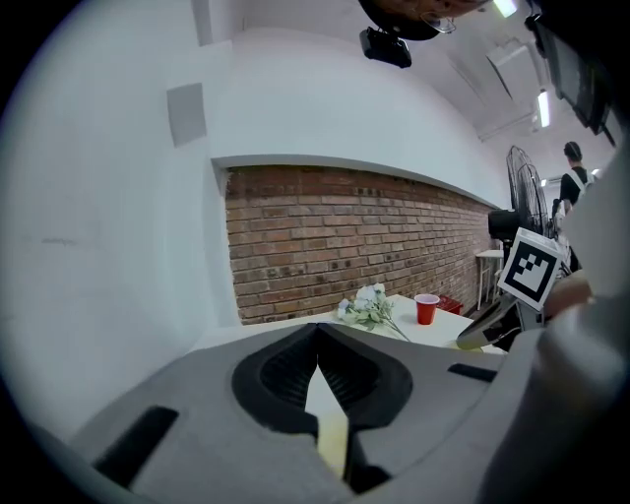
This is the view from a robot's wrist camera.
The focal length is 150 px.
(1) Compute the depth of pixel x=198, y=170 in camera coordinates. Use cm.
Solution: About 42.1 cm
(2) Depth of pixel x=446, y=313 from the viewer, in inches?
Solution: About 15.1 in
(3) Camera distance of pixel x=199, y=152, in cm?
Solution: About 41.7 cm
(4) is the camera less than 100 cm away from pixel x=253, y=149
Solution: Yes
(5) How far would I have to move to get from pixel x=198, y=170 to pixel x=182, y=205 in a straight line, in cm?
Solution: About 13.9 cm
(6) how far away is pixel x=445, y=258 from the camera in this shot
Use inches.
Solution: About 42.1 in
